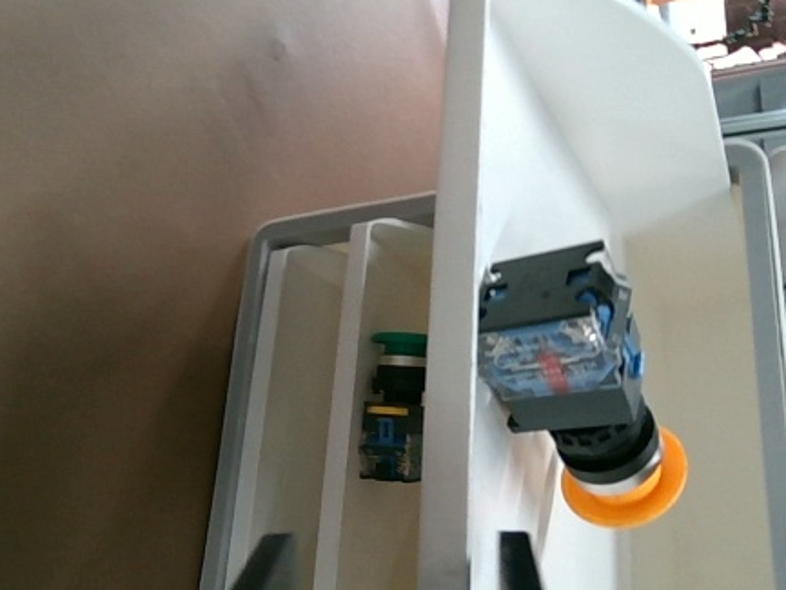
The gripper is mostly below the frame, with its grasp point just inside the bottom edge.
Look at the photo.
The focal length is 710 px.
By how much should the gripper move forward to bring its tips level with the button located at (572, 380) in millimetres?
Roughly 20 mm.
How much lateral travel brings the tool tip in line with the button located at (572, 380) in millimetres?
Right: 43 mm.
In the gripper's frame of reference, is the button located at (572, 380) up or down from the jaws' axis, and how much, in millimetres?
Up: 41 mm.
